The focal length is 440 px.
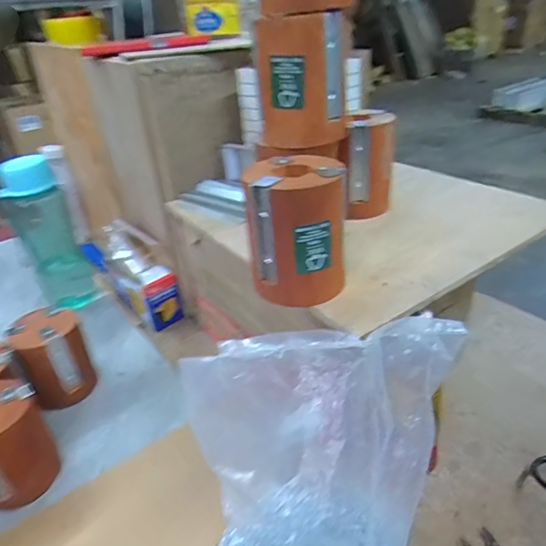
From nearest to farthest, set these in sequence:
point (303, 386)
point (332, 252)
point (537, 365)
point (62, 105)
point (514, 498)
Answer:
1. point (303, 386)
2. point (332, 252)
3. point (514, 498)
4. point (537, 365)
5. point (62, 105)

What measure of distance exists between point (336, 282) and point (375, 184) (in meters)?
0.170

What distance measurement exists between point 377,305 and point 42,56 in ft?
2.304

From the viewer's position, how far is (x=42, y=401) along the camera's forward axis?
0.510 m

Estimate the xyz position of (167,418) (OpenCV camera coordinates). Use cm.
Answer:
(-11.7, 16.2, 49.0)

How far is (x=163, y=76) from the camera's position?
0.508 m

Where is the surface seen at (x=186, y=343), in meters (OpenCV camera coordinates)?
(-0.126, 0.104, 0.645)

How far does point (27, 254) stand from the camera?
0.663m

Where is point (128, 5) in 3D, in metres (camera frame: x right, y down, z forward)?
(-0.209, -0.386, 0.637)

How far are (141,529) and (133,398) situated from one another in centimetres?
15.6

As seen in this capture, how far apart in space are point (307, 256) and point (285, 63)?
0.511ft

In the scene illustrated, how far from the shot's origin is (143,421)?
501 millimetres

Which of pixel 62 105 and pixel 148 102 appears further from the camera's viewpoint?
pixel 62 105

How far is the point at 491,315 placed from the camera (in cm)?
63.4

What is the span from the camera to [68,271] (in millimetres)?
703

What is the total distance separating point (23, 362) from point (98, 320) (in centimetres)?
20.3

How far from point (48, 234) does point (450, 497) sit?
0.627m

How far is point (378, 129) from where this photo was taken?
0.444 metres

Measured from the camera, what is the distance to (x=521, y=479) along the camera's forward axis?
0.431m

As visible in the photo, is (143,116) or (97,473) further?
(143,116)

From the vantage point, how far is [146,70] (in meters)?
0.496

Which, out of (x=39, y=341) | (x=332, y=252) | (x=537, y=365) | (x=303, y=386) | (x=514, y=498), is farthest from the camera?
(x=537, y=365)

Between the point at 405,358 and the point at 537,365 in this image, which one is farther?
the point at 537,365
